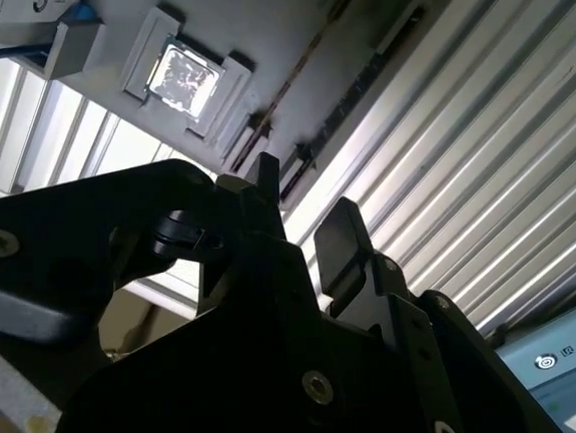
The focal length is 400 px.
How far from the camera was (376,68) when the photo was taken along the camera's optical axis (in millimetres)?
232

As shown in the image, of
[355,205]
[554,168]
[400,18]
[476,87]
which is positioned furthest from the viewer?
[554,168]

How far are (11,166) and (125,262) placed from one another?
25.6 cm

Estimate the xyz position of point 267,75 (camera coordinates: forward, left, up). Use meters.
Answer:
(0.238, 0.012, 0.085)

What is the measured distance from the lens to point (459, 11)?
22.8cm

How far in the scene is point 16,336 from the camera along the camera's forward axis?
0.204 ft

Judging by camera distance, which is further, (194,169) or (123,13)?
(123,13)

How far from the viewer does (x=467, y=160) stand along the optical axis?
0.897 feet

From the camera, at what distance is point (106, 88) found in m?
0.243

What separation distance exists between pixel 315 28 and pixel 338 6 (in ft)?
0.083

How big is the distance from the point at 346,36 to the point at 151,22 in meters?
0.110

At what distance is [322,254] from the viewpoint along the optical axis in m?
0.143

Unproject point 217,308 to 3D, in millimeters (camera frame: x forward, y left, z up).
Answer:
(82, 14, -19)

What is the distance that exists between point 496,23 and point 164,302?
1.025 feet

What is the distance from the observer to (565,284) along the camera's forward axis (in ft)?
1.064

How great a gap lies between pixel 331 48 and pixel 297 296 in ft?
0.624

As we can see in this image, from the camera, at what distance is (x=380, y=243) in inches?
12.07

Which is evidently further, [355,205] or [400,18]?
[400,18]

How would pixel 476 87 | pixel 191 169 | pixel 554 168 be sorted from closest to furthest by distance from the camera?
pixel 191 169 < pixel 476 87 < pixel 554 168

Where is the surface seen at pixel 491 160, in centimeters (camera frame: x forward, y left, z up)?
(27.3, -14.2, 3.9)

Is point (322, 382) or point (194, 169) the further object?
point (194, 169)

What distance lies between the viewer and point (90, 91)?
24.5cm

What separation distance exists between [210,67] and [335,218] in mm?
134
